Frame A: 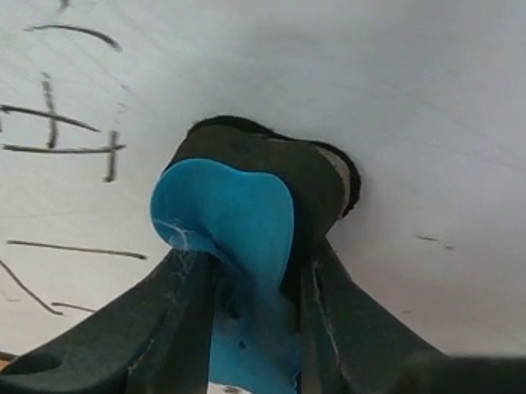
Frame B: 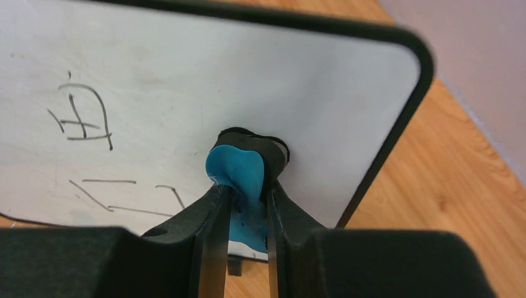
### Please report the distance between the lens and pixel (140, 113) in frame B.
13.9 cm, roughly.

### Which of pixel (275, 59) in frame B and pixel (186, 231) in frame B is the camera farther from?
Pixel (275, 59) in frame B is further away.

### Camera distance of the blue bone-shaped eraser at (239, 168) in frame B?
Estimated at 12.0 cm.

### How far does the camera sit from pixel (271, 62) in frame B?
Depth: 11.1 cm.

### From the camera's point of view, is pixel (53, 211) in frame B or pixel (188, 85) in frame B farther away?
Pixel (53, 211) in frame B, it's more distant.

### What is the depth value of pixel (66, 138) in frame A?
The depth is 14.9 cm.

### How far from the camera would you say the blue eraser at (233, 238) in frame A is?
That's 12.0 cm.

